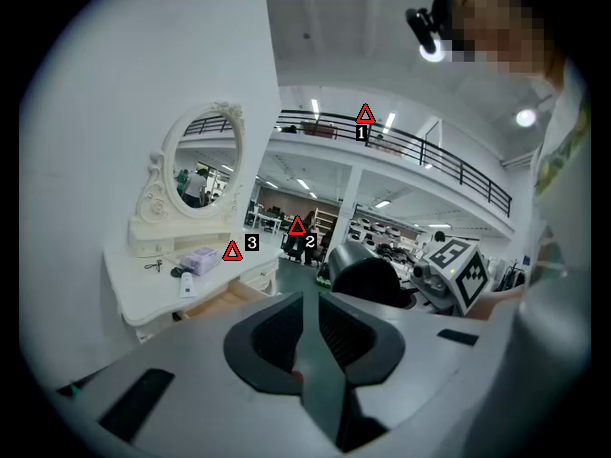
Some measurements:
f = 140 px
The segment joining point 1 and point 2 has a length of 3.7 m.
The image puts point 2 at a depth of 3.0 m.
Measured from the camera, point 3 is 0.8 m away.
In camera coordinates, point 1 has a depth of 3.0 m.
